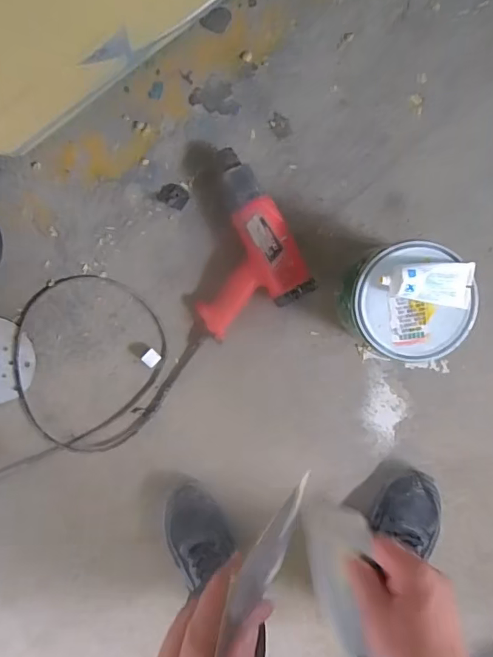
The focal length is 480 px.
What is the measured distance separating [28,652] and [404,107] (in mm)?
1156

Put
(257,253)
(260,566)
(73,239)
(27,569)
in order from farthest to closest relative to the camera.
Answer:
(27,569) → (73,239) → (257,253) → (260,566)

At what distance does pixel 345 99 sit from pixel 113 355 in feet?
1.84

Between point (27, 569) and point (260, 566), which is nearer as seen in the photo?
point (260, 566)

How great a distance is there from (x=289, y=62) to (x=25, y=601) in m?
1.04

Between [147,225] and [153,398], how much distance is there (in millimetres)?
288

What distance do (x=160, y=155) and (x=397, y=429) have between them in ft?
1.96

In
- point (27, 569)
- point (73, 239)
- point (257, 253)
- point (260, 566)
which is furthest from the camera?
point (27, 569)

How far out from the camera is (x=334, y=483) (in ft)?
2.68

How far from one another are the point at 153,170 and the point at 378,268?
0.40m

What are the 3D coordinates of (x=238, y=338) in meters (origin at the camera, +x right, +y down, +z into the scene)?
(-0.013, 0.017, 0.802)

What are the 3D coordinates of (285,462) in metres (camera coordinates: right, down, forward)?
(0.066, 0.230, 0.827)

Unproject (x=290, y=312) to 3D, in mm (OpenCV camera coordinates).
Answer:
(73, -27, 796)

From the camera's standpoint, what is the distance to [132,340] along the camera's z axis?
2.678 ft

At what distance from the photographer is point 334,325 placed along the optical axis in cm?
79.4

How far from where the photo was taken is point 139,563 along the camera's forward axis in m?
0.89

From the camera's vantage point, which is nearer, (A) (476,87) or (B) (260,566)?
(B) (260,566)

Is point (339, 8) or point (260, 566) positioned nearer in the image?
point (260, 566)

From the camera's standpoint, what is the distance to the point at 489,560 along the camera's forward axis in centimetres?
83.4

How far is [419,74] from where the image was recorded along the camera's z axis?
2.465 feet

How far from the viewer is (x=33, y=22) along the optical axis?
1.630ft

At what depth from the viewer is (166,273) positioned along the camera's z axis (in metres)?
0.80

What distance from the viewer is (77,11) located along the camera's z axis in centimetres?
53.6
